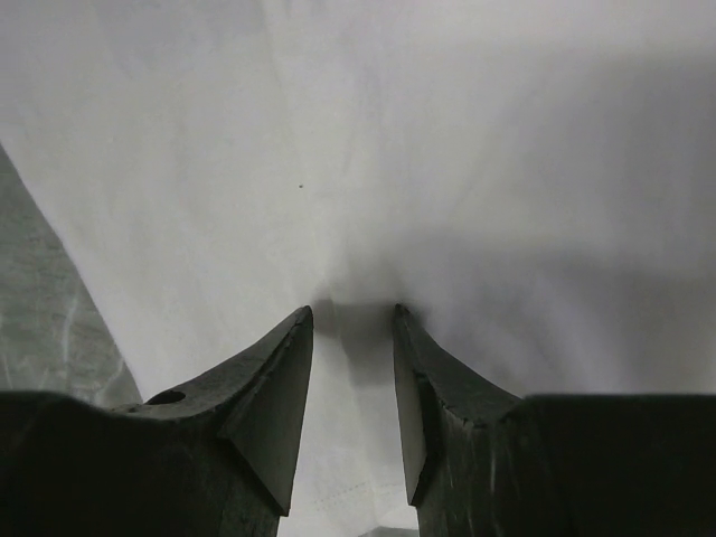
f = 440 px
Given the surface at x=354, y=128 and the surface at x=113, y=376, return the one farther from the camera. The surface at x=113, y=376
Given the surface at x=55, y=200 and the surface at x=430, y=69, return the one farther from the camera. The surface at x=55, y=200
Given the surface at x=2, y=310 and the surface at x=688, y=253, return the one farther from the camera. The surface at x=2, y=310
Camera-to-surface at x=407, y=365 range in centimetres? Approximately 10.1 cm
